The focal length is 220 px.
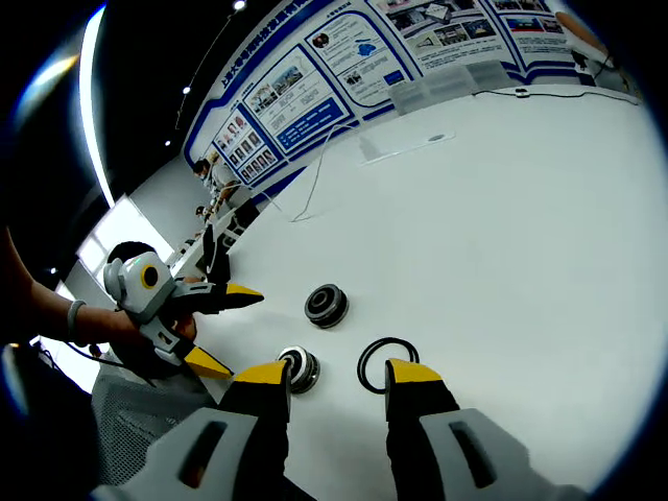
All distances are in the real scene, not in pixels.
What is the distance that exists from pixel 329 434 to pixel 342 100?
245.4 cm

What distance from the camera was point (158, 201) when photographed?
329.5 centimetres

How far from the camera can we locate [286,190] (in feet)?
2.88

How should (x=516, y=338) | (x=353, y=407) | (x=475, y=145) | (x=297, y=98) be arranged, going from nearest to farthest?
(x=516, y=338)
(x=353, y=407)
(x=475, y=145)
(x=297, y=98)

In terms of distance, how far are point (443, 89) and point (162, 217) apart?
15.865ft

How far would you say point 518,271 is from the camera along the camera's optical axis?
129 millimetres

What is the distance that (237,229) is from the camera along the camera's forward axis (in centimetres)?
222.5

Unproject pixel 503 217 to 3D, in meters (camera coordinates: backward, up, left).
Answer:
(-0.172, 0.040, -0.164)

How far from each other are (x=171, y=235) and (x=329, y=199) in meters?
4.52

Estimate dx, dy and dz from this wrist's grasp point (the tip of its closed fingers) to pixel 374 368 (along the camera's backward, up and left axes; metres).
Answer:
(-0.023, -0.021, -0.023)

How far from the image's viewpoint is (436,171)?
0.31 metres

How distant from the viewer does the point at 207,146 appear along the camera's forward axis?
3.08 m

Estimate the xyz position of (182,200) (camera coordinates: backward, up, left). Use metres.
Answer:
(-3.636, 1.176, 3.220)

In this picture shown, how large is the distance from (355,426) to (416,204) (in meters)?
0.26

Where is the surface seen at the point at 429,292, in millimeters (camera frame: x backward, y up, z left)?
(-171, -29, -76)

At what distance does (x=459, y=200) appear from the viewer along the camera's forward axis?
0.23 metres

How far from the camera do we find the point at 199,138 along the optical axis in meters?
2.98

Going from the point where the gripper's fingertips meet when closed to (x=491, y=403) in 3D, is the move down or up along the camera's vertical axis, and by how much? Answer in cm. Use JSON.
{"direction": "down", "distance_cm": 2.3}

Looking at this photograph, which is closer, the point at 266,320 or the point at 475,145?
the point at 266,320

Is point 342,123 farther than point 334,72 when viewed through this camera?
Yes

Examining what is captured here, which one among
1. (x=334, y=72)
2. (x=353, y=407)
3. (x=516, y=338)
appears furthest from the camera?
(x=334, y=72)

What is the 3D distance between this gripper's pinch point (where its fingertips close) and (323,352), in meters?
0.07

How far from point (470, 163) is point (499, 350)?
0.923ft

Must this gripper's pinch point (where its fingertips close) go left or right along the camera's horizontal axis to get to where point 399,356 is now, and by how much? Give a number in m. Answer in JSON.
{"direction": "right", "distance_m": 0.041}

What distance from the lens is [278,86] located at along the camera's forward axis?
6.225 feet

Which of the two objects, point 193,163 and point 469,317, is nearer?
point 469,317

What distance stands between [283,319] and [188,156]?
16.145 ft
